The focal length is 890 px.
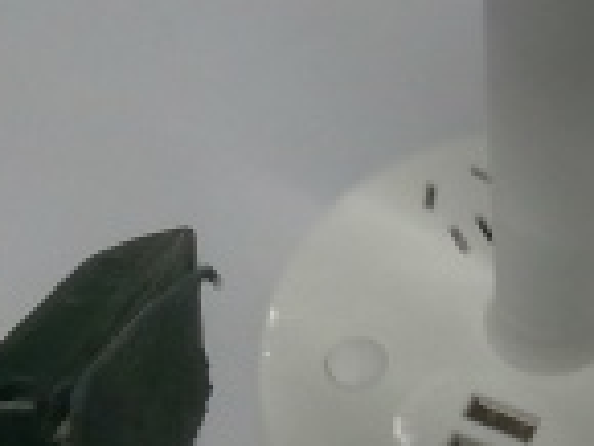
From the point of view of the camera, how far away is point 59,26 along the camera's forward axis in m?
0.320

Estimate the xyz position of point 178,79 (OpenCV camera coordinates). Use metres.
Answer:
(-0.036, -0.045, 0.289)

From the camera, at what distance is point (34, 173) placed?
0.887 ft

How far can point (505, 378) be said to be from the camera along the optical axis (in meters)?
0.163

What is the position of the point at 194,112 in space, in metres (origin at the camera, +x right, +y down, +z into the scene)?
(-0.030, -0.033, 0.278)

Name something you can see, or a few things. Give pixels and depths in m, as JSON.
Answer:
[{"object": "white stem", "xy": [555, 124], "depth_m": 0.121}]

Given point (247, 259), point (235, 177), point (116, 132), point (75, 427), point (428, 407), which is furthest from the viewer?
point (116, 132)

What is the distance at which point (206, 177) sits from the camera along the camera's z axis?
25.8cm

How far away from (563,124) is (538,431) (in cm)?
6.2

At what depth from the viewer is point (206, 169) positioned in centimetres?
25.9

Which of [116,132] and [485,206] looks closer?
[485,206]

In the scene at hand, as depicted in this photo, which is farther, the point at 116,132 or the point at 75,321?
the point at 116,132

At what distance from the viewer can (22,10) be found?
33.0 centimetres

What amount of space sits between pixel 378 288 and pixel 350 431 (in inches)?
1.29

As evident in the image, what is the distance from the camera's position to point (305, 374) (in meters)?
0.173

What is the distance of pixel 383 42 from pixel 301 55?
0.087 feet

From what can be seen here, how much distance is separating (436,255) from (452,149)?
3.2 centimetres

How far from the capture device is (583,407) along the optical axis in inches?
6.14
